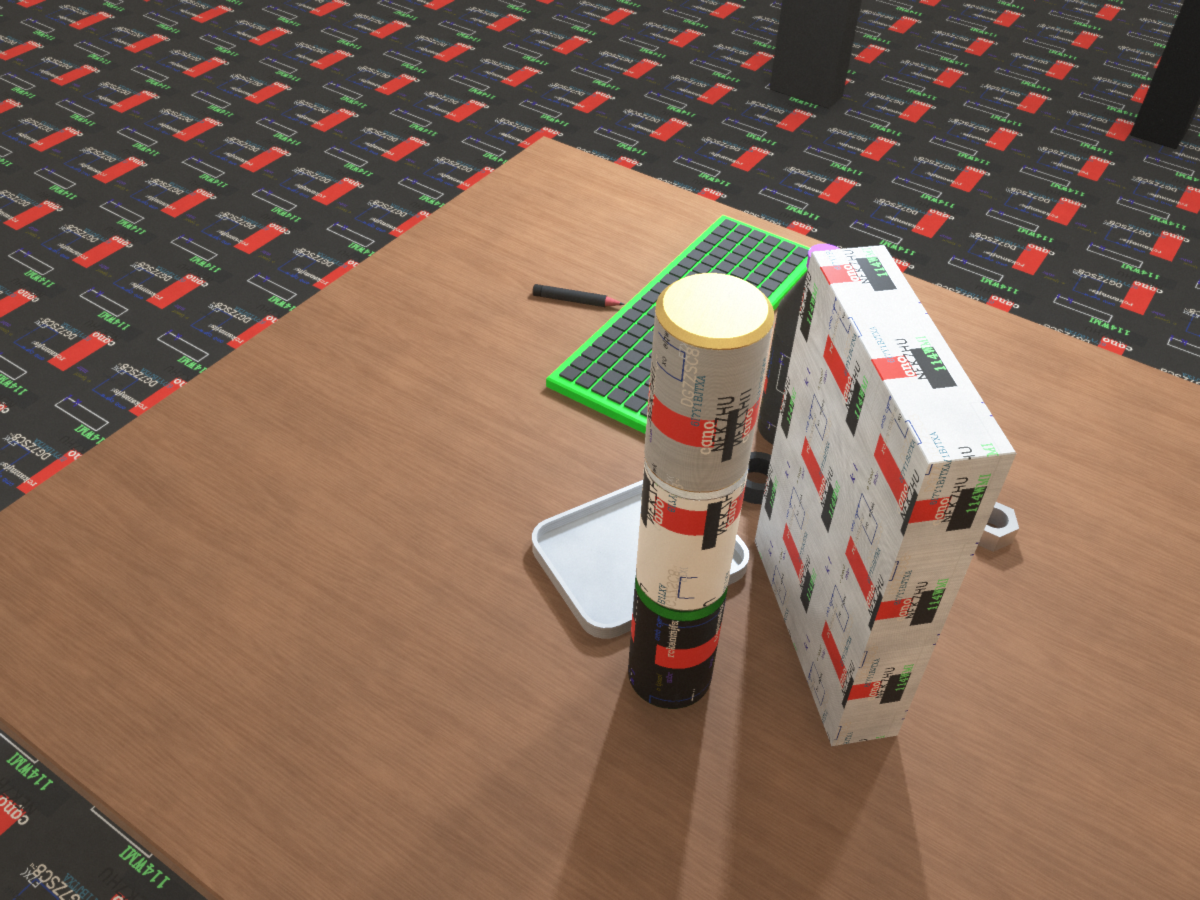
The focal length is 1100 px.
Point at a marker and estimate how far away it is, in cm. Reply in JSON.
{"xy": [574, 296], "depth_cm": 119.0}
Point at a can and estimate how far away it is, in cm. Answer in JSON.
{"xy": [672, 651], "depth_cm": 78.8}
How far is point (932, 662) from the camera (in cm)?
88.3
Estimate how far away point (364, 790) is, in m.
0.793
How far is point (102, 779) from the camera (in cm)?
79.4
